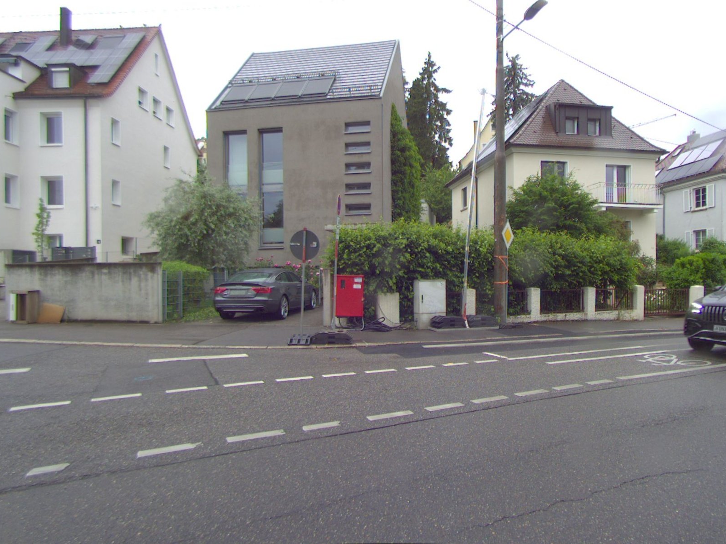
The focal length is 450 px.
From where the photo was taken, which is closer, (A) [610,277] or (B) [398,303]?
(B) [398,303]

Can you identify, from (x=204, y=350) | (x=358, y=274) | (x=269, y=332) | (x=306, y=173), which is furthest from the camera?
(x=306, y=173)

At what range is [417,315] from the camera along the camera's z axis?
11.3 metres

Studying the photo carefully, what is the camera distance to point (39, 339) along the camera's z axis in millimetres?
8802

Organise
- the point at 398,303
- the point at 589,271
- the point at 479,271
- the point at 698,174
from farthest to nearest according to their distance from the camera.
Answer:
the point at 698,174 > the point at 589,271 > the point at 479,271 > the point at 398,303

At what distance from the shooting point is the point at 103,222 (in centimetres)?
2305

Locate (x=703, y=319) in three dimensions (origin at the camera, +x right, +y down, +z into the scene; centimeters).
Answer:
(696, 94, 867)

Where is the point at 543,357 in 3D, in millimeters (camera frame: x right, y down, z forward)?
(3206, 1457, 7725)

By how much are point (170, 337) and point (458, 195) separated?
25530mm

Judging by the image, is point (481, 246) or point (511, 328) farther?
point (481, 246)

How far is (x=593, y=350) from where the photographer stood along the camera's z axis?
27.8 ft

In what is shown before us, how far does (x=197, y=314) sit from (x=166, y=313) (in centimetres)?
81

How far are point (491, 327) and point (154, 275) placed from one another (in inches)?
345

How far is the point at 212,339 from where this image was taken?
895 cm

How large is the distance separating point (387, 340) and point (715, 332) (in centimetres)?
658

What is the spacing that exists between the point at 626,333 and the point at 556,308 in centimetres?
305

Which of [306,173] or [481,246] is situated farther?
[306,173]

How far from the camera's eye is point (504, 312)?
41.8ft

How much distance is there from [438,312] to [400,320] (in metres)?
1.00

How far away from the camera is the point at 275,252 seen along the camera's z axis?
19364 mm

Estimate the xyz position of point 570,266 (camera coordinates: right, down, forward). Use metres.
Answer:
(6.74, -0.17, 14.09)

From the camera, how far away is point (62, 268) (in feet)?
40.2

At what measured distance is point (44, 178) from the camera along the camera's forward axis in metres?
23.5
